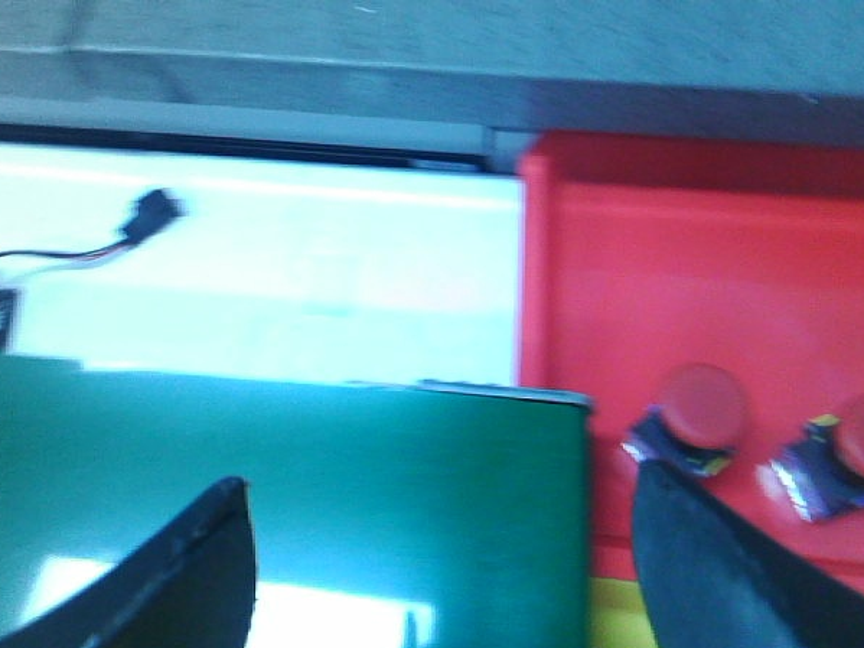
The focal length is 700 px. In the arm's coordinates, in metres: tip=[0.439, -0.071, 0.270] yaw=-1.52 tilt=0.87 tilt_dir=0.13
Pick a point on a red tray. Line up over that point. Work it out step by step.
Red tray: at (746, 259)
Going straight down, the gripper lands at: (494, 635)
Error right in the picture ≈ 0.156 m
Error up in the picture ≈ 0.199 m
Picture right, in the arm's axes = (cos(yaw), sin(yaw)) = (cos(-1.52), sin(-1.52)) = (0.051, -0.999)
Picture up, in the arm's axes = (-sin(yaw), cos(yaw)) = (0.999, 0.051)
Move = error right × picture right + error up × picture up = 0.156 × (0.051, -0.999) + 0.199 × (0.999, 0.051) = (0.207, -0.146) m
Target = tip + move = (0.439, -0.071) + (0.207, -0.146) = (0.646, -0.217) m
Distance to move = √(0.207² + (-0.146)²) = 0.253 m
Lined up before the move (within 0.02 m)? 0.253 ≥ 0.02, so no
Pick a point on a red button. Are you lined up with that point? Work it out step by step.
Red button: at (701, 397)
Going straight down, the gripper lands at: (494, 635)
Error right in the picture ≈ 0.094 m
Error up in the picture ≈ 0.086 m
Picture right, in the arm's axes = (cos(yaw), sin(yaw)) = (cos(-1.52), sin(-1.52)) = (0.051, -0.999)
Picture up, in the arm's axes = (-sin(yaw), cos(yaw)) = (0.999, 0.051)
Move = error right × picture right + error up × picture up = 0.094 × (0.051, -0.999) + 0.086 × (0.999, 0.051) = (0.091, -0.090) m
Target = tip + move = (0.439, -0.071) + (0.091, -0.090) = (0.530, -0.161) m
Distance to move = √(0.091² + (-0.090)²) = 0.128 m
Lined up (within 0.02 m)? 0.128 ≥ 0.02, so no
